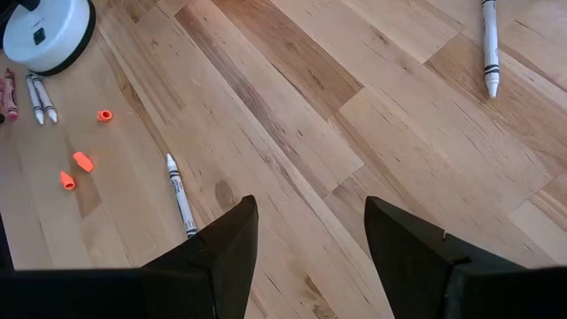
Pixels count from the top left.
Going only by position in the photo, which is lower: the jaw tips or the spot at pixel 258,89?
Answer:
The jaw tips
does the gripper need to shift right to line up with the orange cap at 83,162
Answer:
No
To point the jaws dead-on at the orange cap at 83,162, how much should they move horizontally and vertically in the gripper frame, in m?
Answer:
0.239 m left; 0.059 m down
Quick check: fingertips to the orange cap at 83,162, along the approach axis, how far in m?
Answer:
~0.197 m
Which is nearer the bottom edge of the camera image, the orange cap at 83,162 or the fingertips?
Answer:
The fingertips
